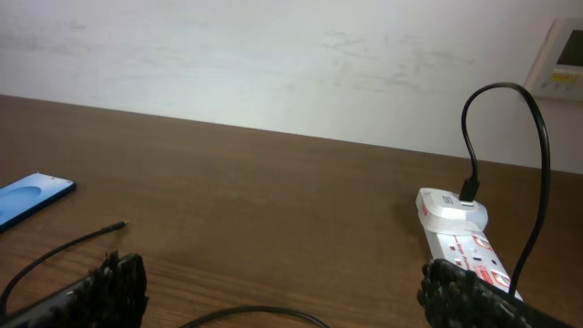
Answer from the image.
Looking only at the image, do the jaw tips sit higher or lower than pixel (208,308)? higher
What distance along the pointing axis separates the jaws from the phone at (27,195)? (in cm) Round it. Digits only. 25
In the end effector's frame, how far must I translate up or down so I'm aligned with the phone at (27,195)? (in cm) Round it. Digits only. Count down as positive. 12
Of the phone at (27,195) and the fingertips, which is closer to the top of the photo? the phone at (27,195)
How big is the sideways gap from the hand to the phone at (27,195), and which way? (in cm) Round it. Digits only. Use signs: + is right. -34
